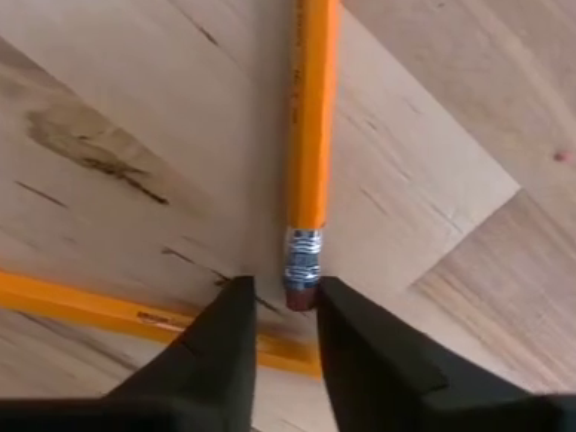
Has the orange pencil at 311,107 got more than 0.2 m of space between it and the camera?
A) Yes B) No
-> B
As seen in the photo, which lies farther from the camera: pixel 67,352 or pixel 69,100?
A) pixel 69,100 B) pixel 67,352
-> B
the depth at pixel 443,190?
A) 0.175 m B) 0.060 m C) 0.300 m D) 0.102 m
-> D
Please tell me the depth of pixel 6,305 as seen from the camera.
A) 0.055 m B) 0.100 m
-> B
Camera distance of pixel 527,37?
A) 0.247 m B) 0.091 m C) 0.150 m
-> B
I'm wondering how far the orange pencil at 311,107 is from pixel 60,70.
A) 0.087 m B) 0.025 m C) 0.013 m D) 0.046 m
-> D
